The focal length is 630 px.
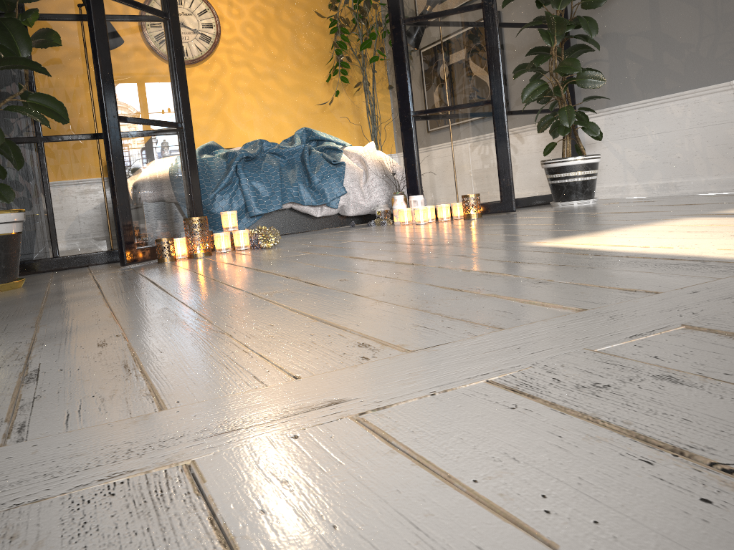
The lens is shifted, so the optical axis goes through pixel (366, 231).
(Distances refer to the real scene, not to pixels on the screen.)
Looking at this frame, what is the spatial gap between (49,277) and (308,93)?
4.08 m

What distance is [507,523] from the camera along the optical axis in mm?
395

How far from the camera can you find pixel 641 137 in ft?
13.1

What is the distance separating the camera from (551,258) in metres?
1.62

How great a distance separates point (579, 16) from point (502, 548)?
12.3 ft

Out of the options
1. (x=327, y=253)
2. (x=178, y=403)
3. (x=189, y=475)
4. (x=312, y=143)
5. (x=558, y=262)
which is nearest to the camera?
(x=189, y=475)

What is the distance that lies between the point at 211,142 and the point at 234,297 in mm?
2961

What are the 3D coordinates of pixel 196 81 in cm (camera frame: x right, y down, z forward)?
(-160, -140, 594)

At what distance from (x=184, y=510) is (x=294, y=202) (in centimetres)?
356

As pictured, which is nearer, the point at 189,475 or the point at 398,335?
the point at 189,475

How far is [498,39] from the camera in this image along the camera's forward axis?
11.9 ft

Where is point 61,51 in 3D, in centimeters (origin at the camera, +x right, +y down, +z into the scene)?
(-148, -87, 307)

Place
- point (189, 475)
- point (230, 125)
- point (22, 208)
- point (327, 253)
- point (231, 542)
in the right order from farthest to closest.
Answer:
point (230, 125) > point (22, 208) > point (327, 253) > point (189, 475) > point (231, 542)

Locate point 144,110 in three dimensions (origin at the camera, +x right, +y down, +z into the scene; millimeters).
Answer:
(-1047, -570, 2984)

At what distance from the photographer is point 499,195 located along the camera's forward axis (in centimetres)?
372

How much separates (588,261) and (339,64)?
4.94 m

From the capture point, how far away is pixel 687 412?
542 millimetres

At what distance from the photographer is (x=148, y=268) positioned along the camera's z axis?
2654 mm

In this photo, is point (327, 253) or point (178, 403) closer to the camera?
point (178, 403)

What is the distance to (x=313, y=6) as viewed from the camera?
6.43m

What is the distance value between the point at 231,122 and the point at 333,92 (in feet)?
3.67

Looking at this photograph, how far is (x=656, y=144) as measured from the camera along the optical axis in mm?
3888
